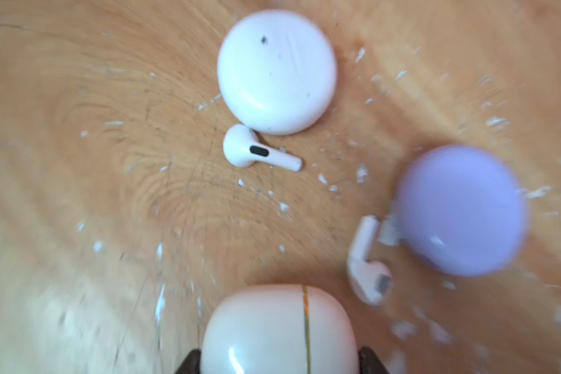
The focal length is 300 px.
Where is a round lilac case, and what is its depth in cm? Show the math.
Location: (463, 209)
Edges: (430, 263), (495, 157)
Span in pixels = √((495 - 430)² + (263 - 157)²) = 124 px
Physical span ≈ 4.8 cm
Distance from the camera = focal length · physical span / span in pixels = 300 · 4.8 / 124 = 11.6 cm
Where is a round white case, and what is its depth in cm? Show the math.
Location: (277, 73)
Edges: (277, 9), (277, 135)
Span in pixels = 135 - 9 = 126 px
Physical span ≈ 4.9 cm
Distance from the camera = focal length · physical span / span in pixels = 300 · 4.9 / 126 = 11.7 cm
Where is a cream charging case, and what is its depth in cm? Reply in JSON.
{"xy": [279, 350], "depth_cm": 7.8}
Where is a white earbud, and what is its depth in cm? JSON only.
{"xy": [257, 152], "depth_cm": 11.8}
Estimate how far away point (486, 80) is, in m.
0.153
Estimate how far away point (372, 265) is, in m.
0.122
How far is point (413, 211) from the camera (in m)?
0.117
